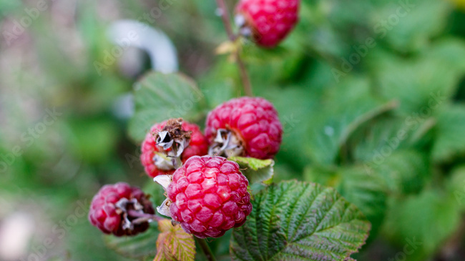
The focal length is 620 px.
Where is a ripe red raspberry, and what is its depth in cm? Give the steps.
Pixel: (209, 196)
Edges: (169, 183), (250, 209)
Size in the image = sqrt((250 - 169)^2 + (209 - 183)^2) = 85 px
True size ≈ 1.9 cm
Distance from the camera = focal length * true size / size in the image = 620 * 1.9 / 85 = 13.9 cm
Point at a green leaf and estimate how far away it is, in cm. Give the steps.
Pixel: (297, 232)
Edges: (231, 252), (361, 214)
Size in the image = sqrt((361 - 231)^2 + (252 - 214)^2) = 135 px
True size ≈ 3.3 cm
Distance from the camera = focal length * true size / size in the image = 620 * 3.3 / 135 = 15.2 cm
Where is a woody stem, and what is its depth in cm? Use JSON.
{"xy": [232, 38], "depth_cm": 18.4}
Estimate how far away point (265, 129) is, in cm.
15.4
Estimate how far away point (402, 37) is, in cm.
27.4
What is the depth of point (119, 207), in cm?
15.0
